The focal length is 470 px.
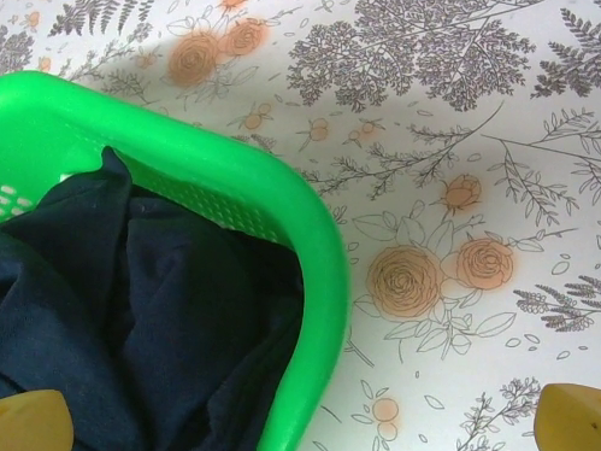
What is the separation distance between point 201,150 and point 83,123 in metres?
0.077

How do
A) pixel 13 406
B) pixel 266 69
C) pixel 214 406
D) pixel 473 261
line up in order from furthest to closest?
pixel 266 69
pixel 473 261
pixel 214 406
pixel 13 406

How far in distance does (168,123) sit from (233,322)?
91 millimetres

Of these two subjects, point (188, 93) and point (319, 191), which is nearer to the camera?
point (319, 191)

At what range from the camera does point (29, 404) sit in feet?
0.269

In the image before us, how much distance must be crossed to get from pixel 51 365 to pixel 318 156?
18.2 cm

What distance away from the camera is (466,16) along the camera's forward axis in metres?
0.275

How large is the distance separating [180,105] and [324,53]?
0.108 metres

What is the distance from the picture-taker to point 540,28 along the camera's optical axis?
0.258 m

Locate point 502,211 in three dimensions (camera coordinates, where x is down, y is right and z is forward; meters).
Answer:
(-0.007, 0.103, 0.239)

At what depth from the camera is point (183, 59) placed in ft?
1.127

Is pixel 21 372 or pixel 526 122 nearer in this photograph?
pixel 21 372

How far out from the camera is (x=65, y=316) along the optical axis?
0.162 m

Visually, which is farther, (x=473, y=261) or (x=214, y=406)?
(x=473, y=261)

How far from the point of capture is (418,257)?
9.76 inches

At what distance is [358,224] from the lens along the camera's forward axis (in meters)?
0.264

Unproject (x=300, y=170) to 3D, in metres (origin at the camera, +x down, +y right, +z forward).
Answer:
(-0.033, 0.000, 0.286)

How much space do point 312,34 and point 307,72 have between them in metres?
0.029

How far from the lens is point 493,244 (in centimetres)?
23.7

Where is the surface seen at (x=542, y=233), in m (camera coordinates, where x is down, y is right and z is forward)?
(0.004, 0.119, 0.230)

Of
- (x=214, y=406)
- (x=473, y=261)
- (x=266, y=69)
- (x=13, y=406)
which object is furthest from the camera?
(x=266, y=69)

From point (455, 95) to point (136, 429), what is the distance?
228 millimetres

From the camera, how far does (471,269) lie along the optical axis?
0.237 meters
